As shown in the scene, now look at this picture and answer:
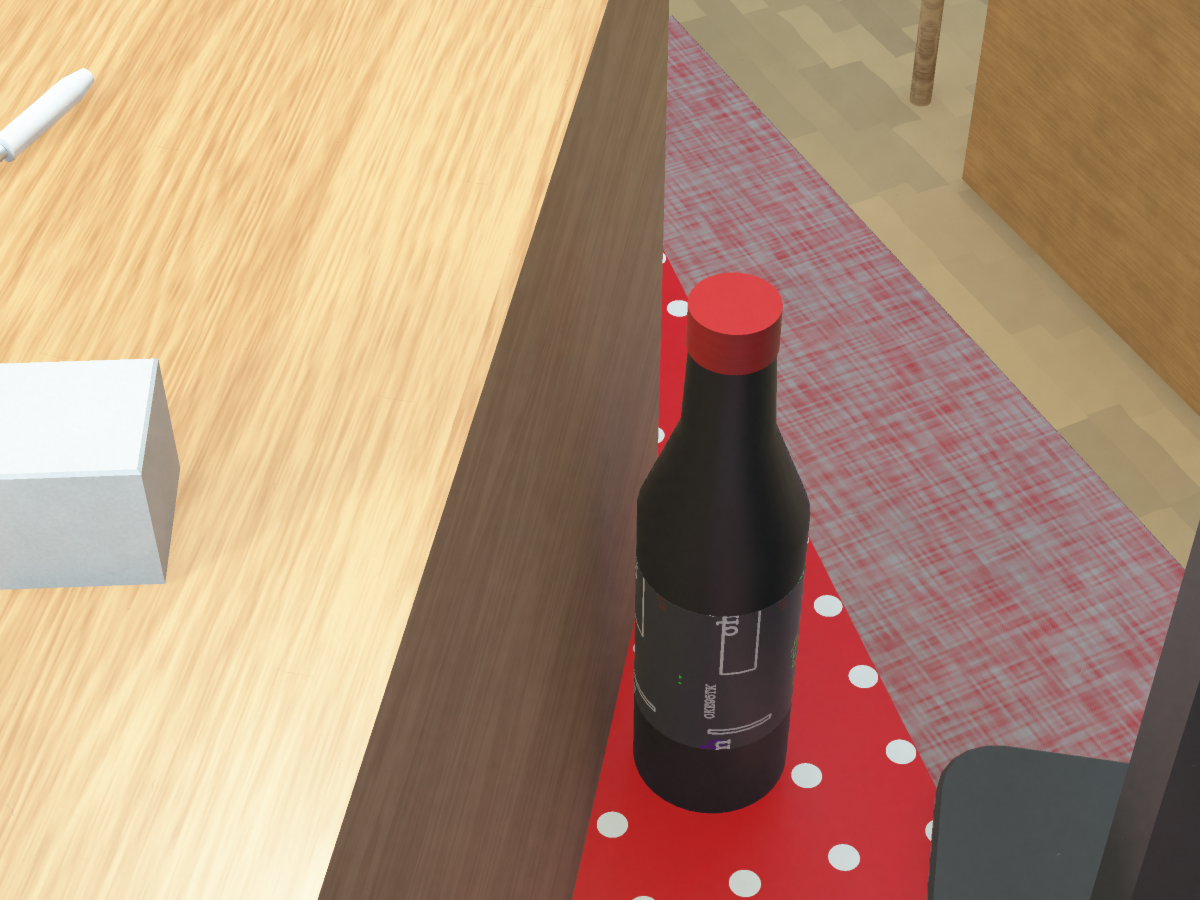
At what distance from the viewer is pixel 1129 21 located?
220.1 cm

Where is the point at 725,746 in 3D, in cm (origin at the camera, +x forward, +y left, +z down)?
(77.9, -4.6, 10.9)

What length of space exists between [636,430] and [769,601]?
10.0 centimetres

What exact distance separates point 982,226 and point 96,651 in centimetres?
222.1

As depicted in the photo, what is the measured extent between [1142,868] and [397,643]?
0.990 ft

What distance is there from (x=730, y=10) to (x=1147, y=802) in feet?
7.724

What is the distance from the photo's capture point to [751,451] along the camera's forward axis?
2.273ft

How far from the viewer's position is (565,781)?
0.718 metres

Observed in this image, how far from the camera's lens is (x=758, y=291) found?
2.200ft

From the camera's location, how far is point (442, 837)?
1.645 ft

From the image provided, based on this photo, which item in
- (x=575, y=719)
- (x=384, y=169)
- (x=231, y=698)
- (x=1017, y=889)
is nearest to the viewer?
(x=231, y=698)

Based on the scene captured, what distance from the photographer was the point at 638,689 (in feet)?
2.585

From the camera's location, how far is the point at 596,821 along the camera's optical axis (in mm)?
806

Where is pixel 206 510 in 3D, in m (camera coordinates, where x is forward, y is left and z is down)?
(0.453, 0.084, 0.013)

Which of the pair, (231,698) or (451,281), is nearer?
(231,698)

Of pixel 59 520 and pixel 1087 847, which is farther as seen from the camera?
pixel 1087 847

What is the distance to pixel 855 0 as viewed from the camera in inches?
114.16

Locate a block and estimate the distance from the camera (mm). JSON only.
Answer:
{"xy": [85, 474], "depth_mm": 414}
